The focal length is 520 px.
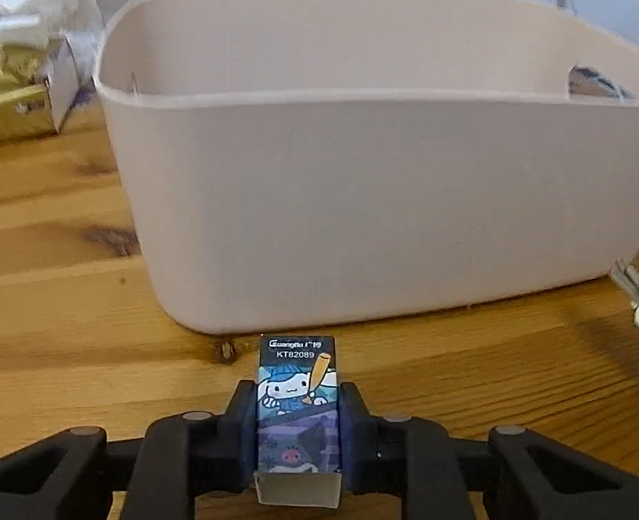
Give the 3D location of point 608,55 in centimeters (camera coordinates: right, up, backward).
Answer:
(19.2, 13.5, -28.7)

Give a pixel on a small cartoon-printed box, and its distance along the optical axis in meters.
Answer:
(295, 372), 0.138 meters

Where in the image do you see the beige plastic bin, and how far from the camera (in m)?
(395, 205), 0.184 m

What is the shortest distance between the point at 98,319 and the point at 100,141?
200mm

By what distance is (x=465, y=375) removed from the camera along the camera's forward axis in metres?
0.22

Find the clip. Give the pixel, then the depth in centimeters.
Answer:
(637, 295), 18.6 centimeters

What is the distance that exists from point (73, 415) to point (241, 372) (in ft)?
0.25

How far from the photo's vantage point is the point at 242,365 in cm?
22.3

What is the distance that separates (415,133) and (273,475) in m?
0.11

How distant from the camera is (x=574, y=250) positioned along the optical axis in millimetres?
233

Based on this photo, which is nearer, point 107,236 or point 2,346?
point 2,346

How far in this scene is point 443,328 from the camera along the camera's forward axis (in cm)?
24.3

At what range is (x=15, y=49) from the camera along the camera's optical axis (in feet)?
1.21

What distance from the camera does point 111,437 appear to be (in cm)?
19.1

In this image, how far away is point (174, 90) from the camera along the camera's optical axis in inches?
12.57

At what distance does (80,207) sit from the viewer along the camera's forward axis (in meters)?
0.31

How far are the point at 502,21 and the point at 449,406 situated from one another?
0.951 ft

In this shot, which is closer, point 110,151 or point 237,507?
point 237,507

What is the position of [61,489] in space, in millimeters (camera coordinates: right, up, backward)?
(-40, -36, -69)

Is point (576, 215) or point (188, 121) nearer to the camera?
point (188, 121)
